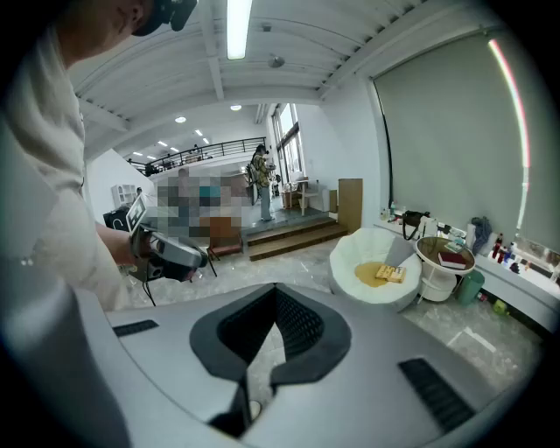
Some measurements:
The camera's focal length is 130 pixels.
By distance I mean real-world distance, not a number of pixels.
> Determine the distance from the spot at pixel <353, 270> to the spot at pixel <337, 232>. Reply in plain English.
My estimate is 1.2 m.
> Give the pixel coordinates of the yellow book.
<388, 272>
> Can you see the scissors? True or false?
False
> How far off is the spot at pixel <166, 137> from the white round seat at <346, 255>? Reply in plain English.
Around 9.1 m, point to point.
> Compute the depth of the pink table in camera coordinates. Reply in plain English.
I can't spot any pink table.
